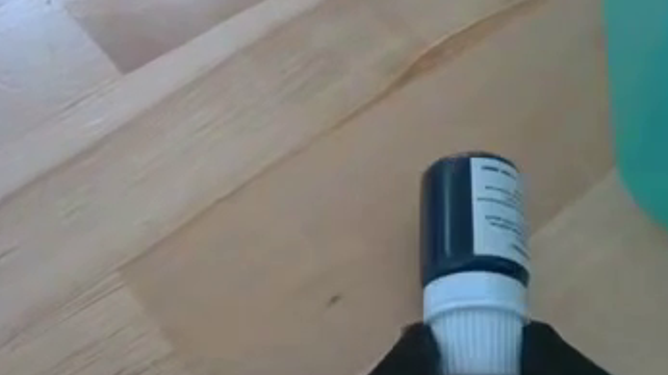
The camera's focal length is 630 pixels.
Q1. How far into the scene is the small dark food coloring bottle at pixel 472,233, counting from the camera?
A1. Roughly 9.2 centimetres.

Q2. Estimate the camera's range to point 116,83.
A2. It's about 13.4 centimetres away.

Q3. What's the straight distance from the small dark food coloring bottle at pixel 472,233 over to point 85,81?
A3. My estimate is 8.8 centimetres.

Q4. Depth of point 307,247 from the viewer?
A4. It's 10.7 centimetres away.

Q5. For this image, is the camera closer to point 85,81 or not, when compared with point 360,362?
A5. No

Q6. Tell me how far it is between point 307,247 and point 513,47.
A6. Estimated: 5.9 centimetres.

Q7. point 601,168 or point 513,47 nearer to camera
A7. Closer: point 601,168

